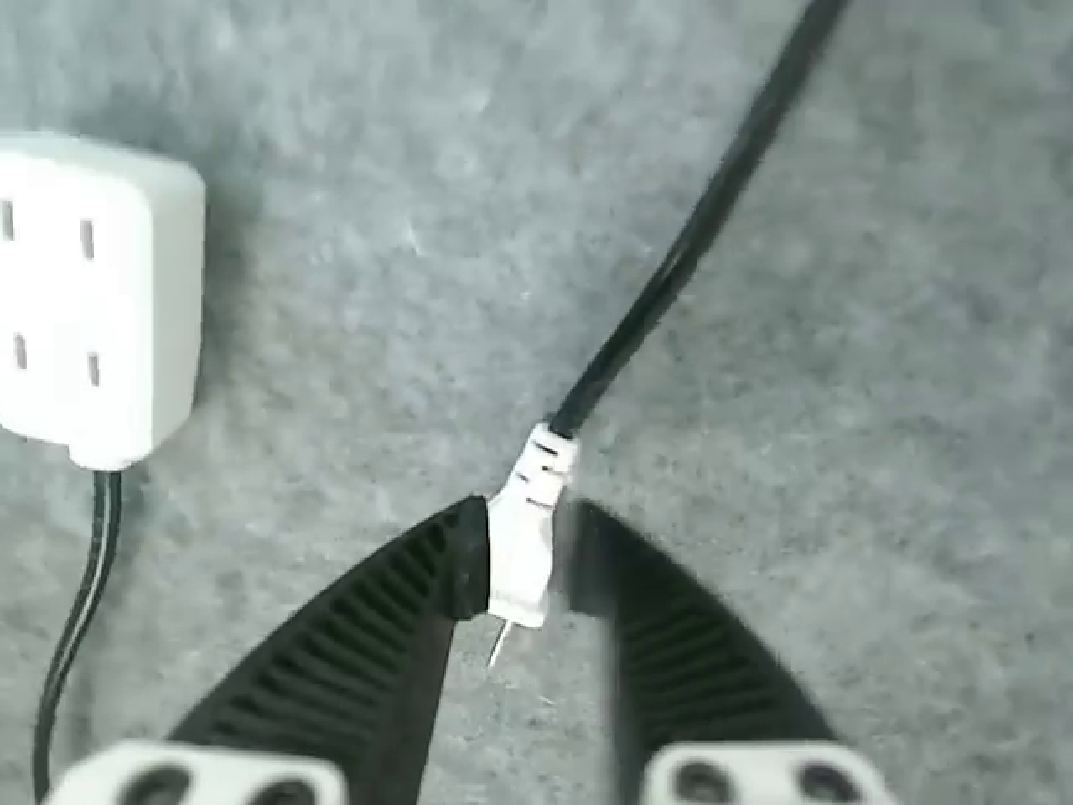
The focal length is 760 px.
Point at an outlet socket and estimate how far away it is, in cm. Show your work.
Location: (94, 301)
Edge pixels: (103, 143), (103, 470)
Span in the image = 470 - 143 = 327 px
Actual span ≈ 5.7 cm
Distance from the camera = focal length × actual span / span in the image = 760 × 5.7 / 327 = 13.2 cm
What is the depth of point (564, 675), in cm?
17.7
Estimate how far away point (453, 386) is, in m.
0.151
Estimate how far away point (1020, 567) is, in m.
0.167
